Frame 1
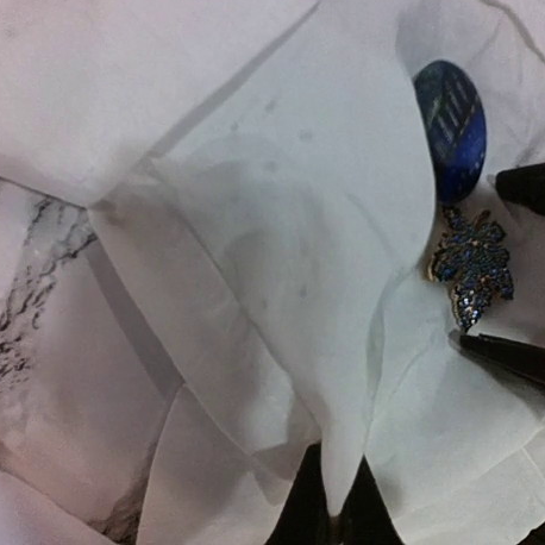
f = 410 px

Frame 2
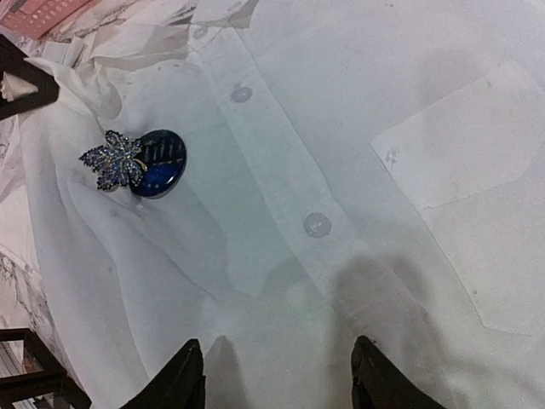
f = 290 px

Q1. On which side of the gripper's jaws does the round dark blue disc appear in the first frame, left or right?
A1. Right

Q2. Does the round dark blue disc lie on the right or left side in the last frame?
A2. Left

